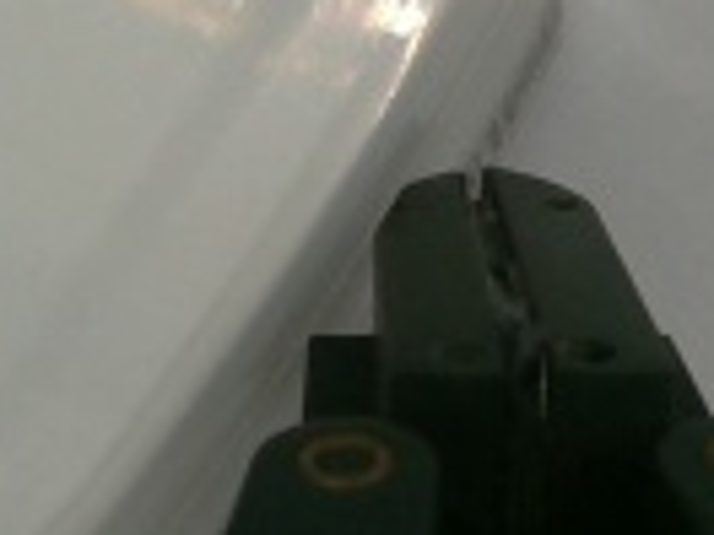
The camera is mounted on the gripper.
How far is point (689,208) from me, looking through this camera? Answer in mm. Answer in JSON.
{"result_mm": 146}
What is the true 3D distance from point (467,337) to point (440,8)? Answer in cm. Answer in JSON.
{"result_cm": 7.1}
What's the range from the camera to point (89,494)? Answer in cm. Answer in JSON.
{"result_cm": 13.8}
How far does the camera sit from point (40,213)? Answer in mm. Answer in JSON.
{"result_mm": 157}
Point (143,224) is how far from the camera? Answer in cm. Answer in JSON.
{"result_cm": 15.2}
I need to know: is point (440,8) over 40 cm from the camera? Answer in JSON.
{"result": false}
